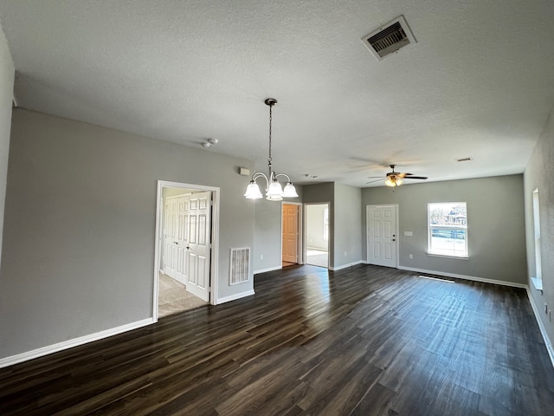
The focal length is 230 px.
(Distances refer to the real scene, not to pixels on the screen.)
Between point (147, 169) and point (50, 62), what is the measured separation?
5.52ft

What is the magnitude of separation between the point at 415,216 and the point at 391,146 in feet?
13.7

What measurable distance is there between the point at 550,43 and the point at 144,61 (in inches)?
109

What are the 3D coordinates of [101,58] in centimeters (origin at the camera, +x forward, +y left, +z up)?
(167, 130, 110)

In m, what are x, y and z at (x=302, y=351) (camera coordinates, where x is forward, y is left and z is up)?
(2.66, -0.30, -1.69)

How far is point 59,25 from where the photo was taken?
4.56 feet

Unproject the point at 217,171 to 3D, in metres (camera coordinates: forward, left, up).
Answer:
(4.09, 1.08, 0.67)

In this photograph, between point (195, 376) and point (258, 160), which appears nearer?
point (195, 376)

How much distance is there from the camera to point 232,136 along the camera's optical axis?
3236 millimetres

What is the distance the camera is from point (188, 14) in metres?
1.29

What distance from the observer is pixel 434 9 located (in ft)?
4.03

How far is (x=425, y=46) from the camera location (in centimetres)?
149

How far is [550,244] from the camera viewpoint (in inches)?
100.0

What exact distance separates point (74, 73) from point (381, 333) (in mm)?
4367

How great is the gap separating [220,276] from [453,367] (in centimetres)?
341

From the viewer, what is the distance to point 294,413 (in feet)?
5.89

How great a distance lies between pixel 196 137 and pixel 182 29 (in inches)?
77.4

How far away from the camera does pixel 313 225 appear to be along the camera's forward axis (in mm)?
11258

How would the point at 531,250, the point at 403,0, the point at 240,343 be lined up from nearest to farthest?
1. the point at 403,0
2. the point at 240,343
3. the point at 531,250

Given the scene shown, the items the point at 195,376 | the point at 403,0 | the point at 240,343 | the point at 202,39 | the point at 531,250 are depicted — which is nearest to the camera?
the point at 403,0

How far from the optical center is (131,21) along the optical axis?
1344mm

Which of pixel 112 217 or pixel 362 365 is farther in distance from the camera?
pixel 112 217
